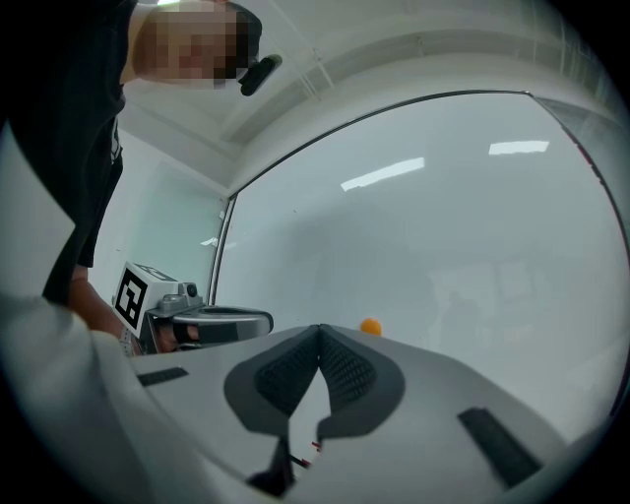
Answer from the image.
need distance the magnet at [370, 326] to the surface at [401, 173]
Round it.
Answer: 27 cm
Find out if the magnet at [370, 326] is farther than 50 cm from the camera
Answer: nope
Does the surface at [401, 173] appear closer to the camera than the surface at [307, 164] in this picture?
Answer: yep
